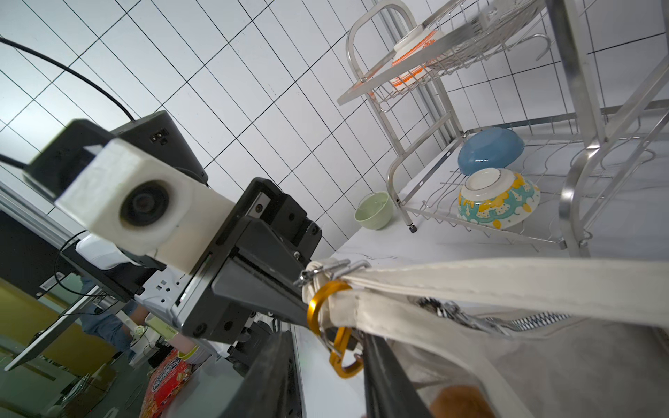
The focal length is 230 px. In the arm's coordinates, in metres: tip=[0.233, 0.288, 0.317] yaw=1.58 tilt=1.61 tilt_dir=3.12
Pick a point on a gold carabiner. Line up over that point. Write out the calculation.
Gold carabiner: pixel (342, 340)
Spot straight below the gripper: (331, 347)
Offset right in the picture: about 0.003 m
Offset up in the picture: about 0.004 m
Picture right, in the arm's axes = (cos(yaw), sin(yaw)) = (cos(1.58), sin(1.58)) = (-0.009, 1.000)
Picture up, in the arm's axes = (-sin(yaw), cos(yaw)) = (-1.000, -0.009)
Move = offset right * picture right + offset up * picture up = 0.003 * (-0.009, 1.000) + 0.004 * (-1.000, -0.009) = (-0.004, 0.003) m
Target = tip + move = (0.233, 0.288) + (-0.004, 0.003) = (0.229, 0.291) m
Length of the move = sqrt((-0.004)^2 + 0.003^2) = 0.005 m
Lined up already (within 0.02 m)? 0.005 < 0.02, so yes
